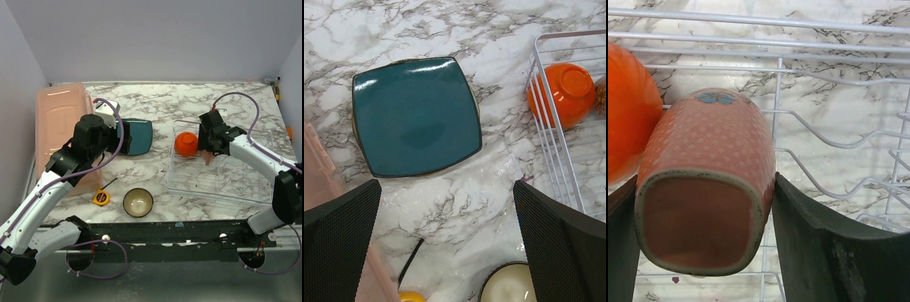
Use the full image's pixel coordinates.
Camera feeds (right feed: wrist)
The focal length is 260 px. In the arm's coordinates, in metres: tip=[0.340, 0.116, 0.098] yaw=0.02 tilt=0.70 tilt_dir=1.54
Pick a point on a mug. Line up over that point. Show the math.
Mug: at (708, 179)
Going straight down, the gripper lands at: (711, 181)
Error right in the image ≈ -0.002 m
Error up in the image ≈ 0.016 m
Image right, in the arm's axes = (cos(yaw), sin(yaw)) = (cos(0.02), sin(0.02)) = (1.000, 0.020)
Image up, in the arm's axes = (-sin(yaw), cos(yaw)) = (-0.020, 1.000)
Move = error right × image right + error up × image up = -0.002 × (1.000, 0.020) + 0.016 × (-0.020, 1.000) = (-0.002, 0.016) m
Goal = tip + move = (0.340, 0.116) + (-0.002, 0.016) = (0.338, 0.132) m
Length of the move = √((-0.002)² + 0.016²) = 0.016 m
Lined up before the move (within 0.02 m)? 0.016 < 0.02, so yes
